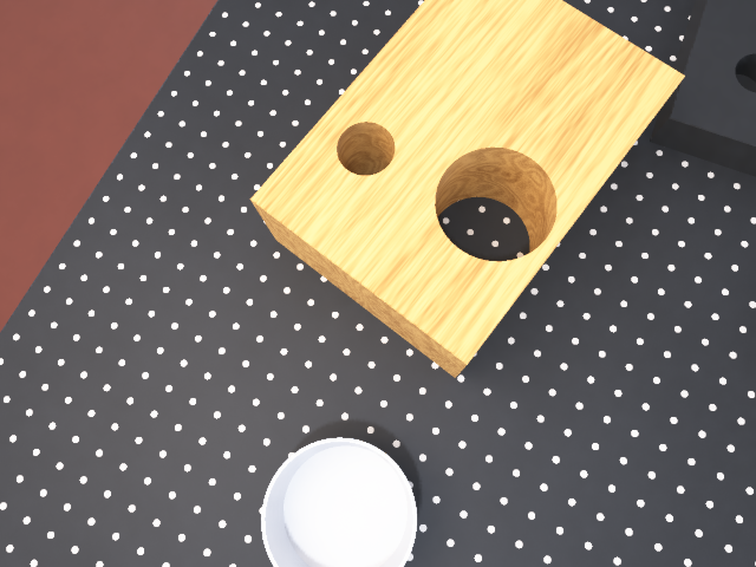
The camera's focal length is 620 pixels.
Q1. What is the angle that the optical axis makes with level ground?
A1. roughly 76°

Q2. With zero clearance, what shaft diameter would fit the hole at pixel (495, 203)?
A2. roughly 5 cm

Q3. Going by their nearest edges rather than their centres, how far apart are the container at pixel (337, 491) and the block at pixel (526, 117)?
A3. roughly 5 cm

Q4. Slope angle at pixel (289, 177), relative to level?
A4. roughly 0°

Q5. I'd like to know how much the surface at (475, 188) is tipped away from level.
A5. roughly 90°

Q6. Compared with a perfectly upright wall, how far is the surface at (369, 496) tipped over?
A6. roughly 90°

